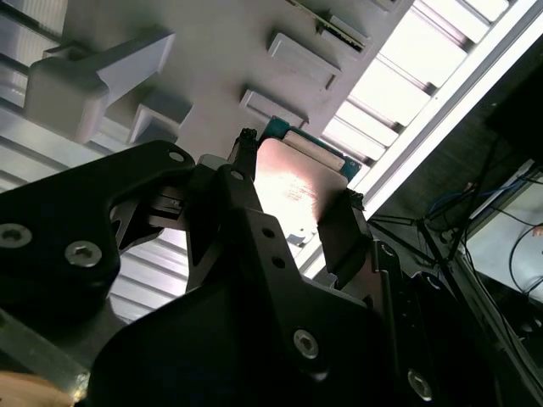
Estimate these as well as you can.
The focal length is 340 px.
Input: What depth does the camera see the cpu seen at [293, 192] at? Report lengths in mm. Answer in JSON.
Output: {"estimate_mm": 147}
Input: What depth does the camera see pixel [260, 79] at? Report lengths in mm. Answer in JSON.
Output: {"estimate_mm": 272}
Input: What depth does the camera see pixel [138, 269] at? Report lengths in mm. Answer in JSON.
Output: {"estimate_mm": 407}
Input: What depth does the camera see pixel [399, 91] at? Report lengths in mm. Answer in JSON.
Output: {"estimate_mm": 281}
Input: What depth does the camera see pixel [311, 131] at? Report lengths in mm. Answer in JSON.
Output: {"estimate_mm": 295}
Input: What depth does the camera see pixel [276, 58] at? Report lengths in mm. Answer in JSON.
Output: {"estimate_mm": 254}
